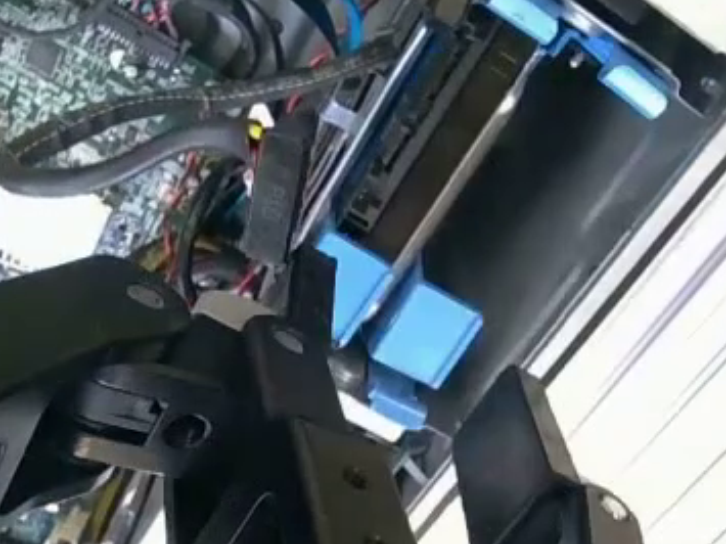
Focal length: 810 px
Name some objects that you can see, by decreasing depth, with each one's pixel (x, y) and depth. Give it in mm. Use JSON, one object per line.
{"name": "black cable", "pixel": [228, 268], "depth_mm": 304}
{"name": "black cable", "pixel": [213, 187], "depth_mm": 292}
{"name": "black cable", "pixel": [56, 136], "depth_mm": 170}

